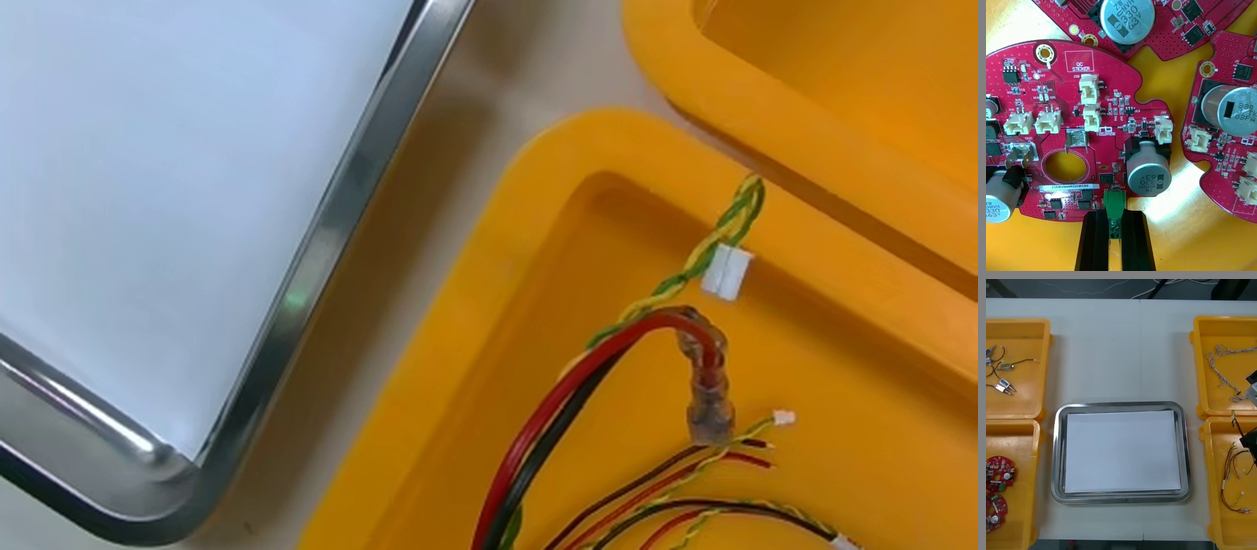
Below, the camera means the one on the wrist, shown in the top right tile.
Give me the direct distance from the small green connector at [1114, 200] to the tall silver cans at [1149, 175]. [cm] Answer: 2.6
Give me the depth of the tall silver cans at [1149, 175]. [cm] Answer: 8.0
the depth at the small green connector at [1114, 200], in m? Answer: 0.098
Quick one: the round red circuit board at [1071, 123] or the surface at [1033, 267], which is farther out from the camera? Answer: surface at [1033, 267]
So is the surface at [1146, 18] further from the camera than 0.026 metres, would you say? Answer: Yes.
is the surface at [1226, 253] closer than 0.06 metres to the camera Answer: No.
